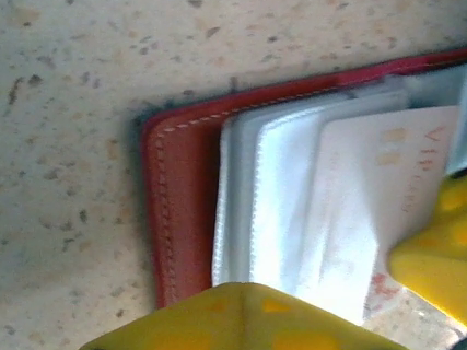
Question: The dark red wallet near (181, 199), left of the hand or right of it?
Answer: Left.

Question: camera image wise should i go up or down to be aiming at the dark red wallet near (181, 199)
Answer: Up.

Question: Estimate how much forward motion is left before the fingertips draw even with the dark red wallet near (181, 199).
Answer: 0.7 inches.

